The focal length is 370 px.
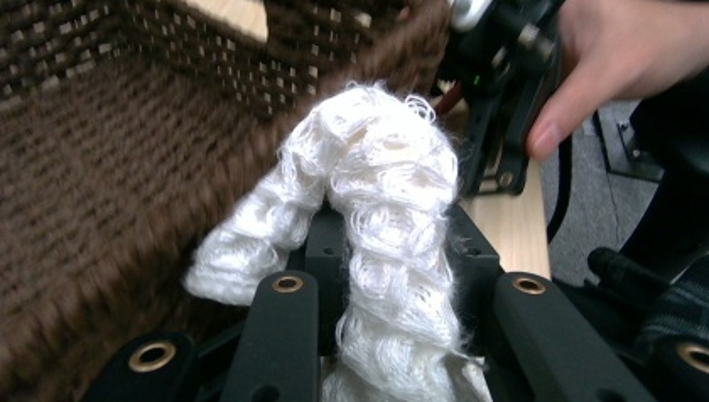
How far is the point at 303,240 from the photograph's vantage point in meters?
0.082

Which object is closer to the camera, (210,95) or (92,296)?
(92,296)

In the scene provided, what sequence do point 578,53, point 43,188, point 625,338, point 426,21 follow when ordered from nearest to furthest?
1. point 426,21
2. point 578,53
3. point 43,188
4. point 625,338

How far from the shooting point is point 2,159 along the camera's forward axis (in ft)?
0.730

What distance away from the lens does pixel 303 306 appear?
62 millimetres

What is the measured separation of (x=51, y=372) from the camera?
6.4 centimetres

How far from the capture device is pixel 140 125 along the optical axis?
0.806 feet

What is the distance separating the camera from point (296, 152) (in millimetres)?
73

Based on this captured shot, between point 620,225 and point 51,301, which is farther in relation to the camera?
point 620,225

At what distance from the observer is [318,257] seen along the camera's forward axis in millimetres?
72

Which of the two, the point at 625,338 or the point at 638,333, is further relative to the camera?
the point at 625,338

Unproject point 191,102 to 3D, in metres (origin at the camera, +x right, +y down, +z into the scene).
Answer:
(-0.117, -0.071, 0.261)

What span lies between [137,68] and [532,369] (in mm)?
323

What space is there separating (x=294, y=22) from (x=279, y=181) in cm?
12.3

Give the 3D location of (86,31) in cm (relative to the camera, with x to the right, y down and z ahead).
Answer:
(-19.4, -12.3, 26.3)

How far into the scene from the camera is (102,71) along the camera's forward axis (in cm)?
27.4

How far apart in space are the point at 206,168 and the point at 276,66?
77 millimetres

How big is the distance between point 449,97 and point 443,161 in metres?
0.188

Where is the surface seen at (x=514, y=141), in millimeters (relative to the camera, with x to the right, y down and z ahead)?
(73, -28, 168)

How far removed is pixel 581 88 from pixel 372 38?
10.3 cm

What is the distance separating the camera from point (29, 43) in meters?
0.242

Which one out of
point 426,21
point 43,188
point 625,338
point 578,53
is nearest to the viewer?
point 426,21
